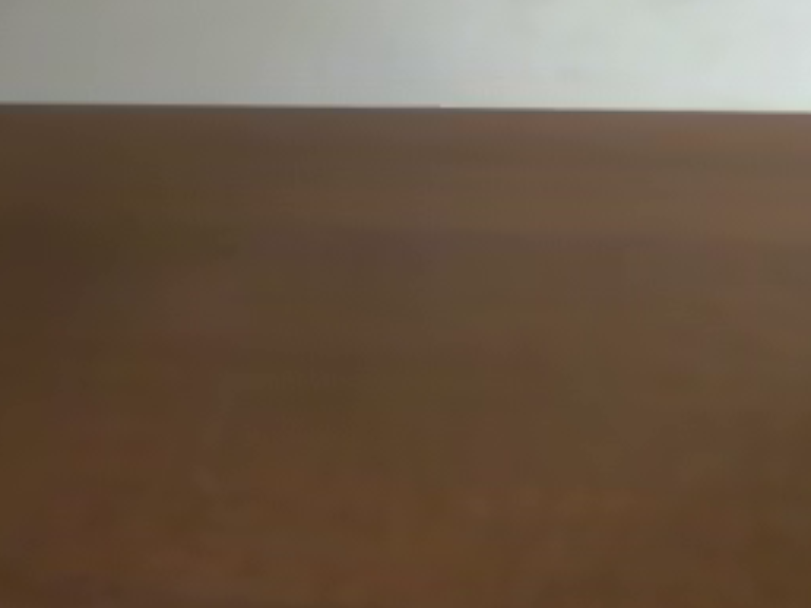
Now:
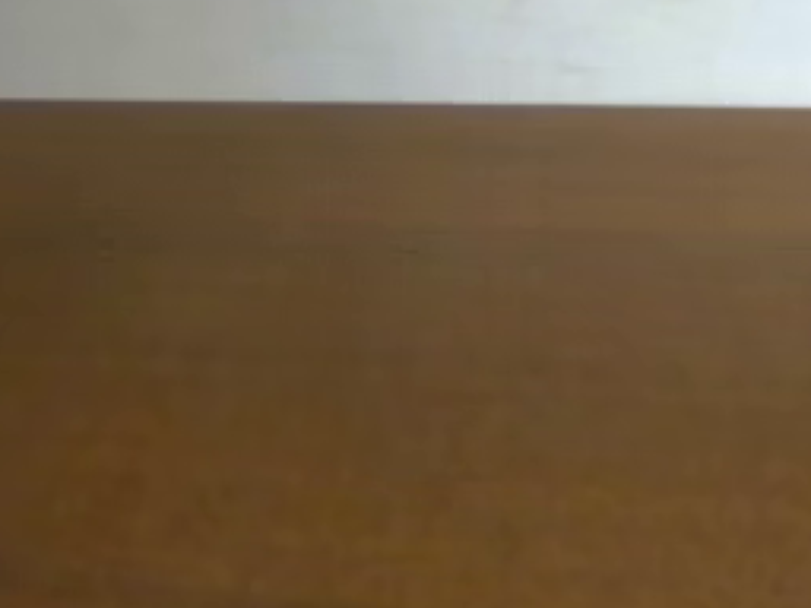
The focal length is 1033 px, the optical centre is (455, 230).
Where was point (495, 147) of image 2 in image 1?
[495, 151]
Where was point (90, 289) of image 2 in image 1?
[90, 293]
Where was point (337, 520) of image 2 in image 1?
[336, 524]
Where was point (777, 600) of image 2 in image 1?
[775, 604]
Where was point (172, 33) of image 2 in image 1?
[172, 37]
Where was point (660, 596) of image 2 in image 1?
[658, 601]
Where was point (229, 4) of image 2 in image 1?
[229, 8]
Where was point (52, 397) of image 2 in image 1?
[51, 401]
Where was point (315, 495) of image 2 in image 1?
[313, 499]
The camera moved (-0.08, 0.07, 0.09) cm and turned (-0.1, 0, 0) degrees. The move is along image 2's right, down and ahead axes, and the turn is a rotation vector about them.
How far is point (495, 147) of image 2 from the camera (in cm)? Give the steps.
Same point in image 1: (495, 151)
Lens distortion: small
Without the rotation = (495, 151) rotated by (0.1, 0, 0) degrees = (495, 149)
Disparity in y = 149 - 147 = 2 px, too small to triangulate
Estimated depth ≈ 58.4 cm
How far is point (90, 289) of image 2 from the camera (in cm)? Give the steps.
Same point in image 1: (90, 293)
Lens distortion: small
Without the rotation = (90, 293) rotated by (0.1, 0, 0) degrees = (90, 291)
Disparity in y = 291 - 289 = 2 px, too small to triangulate
Estimated depth ≈ 47.9 cm
